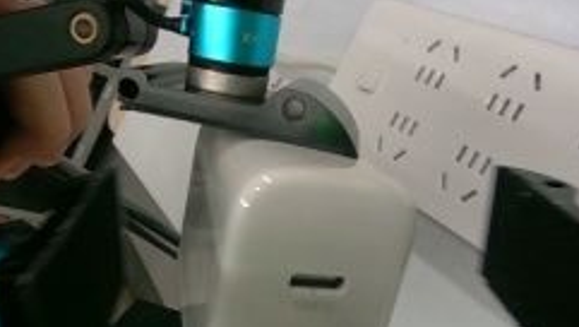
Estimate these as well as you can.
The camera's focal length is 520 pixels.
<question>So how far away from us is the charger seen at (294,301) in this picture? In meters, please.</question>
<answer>0.061 meters, roughly.</answer>
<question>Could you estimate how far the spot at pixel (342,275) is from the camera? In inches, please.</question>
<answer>I'd say 2.4 inches.</answer>
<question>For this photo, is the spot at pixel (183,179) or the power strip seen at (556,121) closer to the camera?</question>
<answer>The power strip seen at (556,121) is closer to the camera.</answer>
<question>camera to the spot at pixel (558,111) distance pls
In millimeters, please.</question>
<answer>Estimated at 210 millimeters.</answer>
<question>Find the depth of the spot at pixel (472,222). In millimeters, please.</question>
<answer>Maybe 222 millimeters.</answer>
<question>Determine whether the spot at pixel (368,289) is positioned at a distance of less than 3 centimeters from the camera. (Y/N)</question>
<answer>N</answer>
